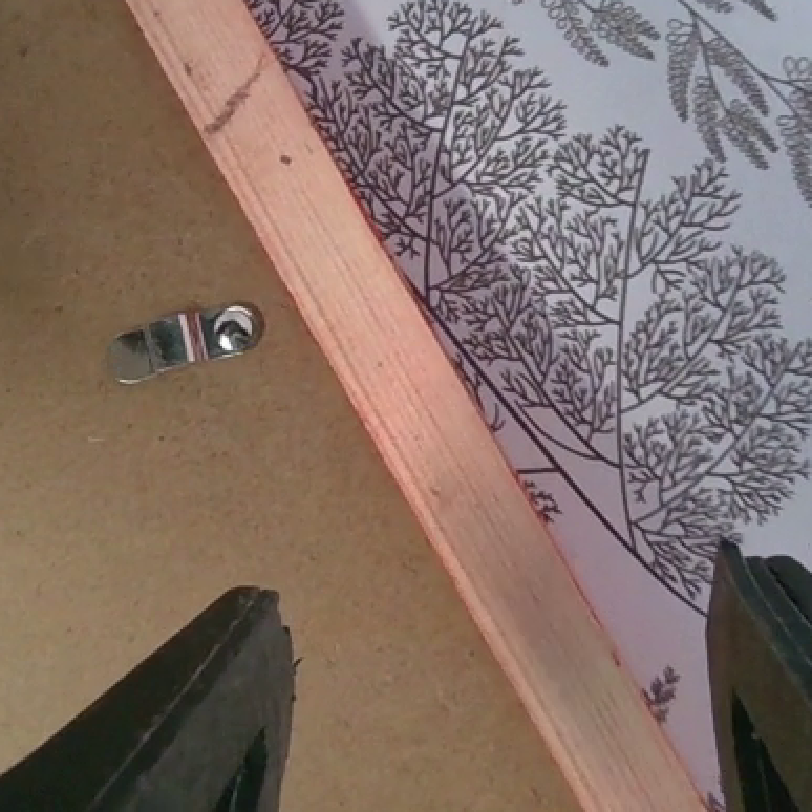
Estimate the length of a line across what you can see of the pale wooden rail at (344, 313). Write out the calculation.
Real size ≈ 1.4 cm
Opposite edges: (314, 331), (401, 281)
Size in the image = √((401 - 314)² + (331 - 281)²) = 100 px
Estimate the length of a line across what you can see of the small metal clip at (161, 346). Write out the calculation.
Real size ≈ 2.5 cm
Opposite edges: (107, 361), (261, 319)
Size in the image = √((261 - 107)² + (361 - 319)²) = 160 px
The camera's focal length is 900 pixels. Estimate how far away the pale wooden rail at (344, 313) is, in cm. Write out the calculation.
Distance = focal length × real size / size in the image = 900 × 1.4 / 100 = 12.6 cm
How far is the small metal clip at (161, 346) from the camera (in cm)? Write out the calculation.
Distance = focal length × real size / size in the image = 900 × 2.5 / 160 = 14.1 cm
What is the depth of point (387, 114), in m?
0.153
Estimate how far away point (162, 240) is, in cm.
14.0
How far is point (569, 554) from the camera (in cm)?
14.6
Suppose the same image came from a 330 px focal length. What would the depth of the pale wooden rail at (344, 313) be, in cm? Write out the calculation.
Distance = focal length × real size / size in the image = 330 × 1.4 / 100 = 4.6 cm
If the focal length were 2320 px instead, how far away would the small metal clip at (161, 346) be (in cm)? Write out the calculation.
Distance = focal length × real size / size in the image = 2320 × 2.5 / 160 = 36.2 cm
